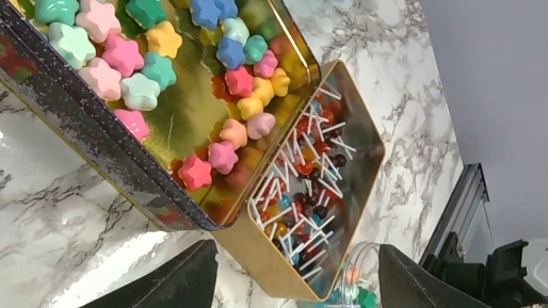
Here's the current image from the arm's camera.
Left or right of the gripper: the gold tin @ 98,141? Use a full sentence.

Measured against the claw, the gold tin @ 98,141 lies left.

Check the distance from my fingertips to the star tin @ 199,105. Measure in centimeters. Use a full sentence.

The star tin @ 199,105 sits 19.2 centimeters from the gripper's fingertips.

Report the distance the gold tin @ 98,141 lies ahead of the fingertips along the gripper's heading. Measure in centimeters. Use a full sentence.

Depth-wise, along the approach, the gold tin @ 98,141 lies in front of the fingers by 8.1 centimeters.

